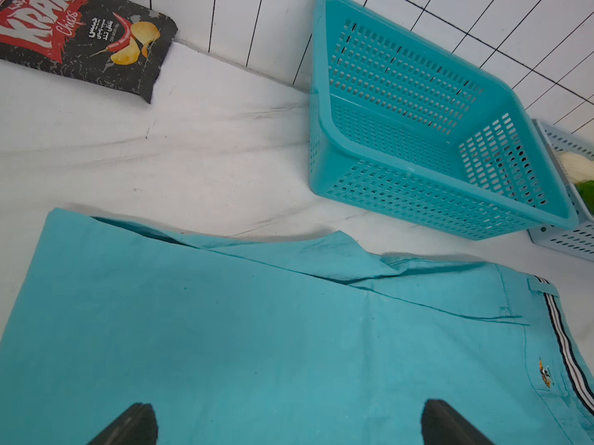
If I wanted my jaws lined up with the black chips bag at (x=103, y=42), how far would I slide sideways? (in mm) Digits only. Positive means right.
-193
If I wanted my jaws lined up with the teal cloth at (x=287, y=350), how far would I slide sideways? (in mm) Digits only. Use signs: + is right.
11
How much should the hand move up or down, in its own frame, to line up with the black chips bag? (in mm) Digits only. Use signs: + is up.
140
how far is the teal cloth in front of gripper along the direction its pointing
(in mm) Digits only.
119
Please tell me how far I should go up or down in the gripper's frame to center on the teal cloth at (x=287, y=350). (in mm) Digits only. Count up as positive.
-94
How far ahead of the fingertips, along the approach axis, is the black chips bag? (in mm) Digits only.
318
